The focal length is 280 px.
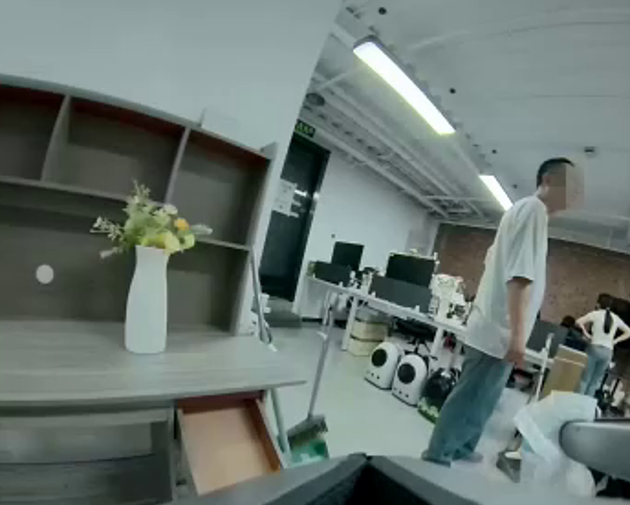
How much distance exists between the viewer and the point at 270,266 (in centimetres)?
417.3

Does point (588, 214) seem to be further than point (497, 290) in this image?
Yes

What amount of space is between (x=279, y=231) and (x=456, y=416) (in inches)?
139.47

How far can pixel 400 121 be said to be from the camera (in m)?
3.35

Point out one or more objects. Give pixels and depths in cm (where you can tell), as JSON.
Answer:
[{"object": "desk drawer", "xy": [226, 438], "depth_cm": 52.3}, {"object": "grey desk", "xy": [43, 352]}]

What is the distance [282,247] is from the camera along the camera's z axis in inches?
168.11

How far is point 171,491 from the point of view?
47.7cm

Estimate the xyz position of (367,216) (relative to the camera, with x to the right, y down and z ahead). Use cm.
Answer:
(92.2, -65.8, 498.7)

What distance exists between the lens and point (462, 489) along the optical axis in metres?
0.06

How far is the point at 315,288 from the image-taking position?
4498mm

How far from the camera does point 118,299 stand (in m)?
0.74

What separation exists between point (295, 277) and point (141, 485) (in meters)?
3.81

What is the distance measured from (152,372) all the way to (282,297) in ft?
12.63

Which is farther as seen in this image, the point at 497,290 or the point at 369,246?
the point at 369,246

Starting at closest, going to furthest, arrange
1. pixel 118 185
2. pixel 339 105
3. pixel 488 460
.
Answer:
pixel 118 185 < pixel 488 460 < pixel 339 105

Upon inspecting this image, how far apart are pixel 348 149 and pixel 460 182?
194.1 centimetres

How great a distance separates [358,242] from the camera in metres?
4.91

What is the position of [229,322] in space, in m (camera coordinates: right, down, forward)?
(-0.284, 0.223, 0.883)
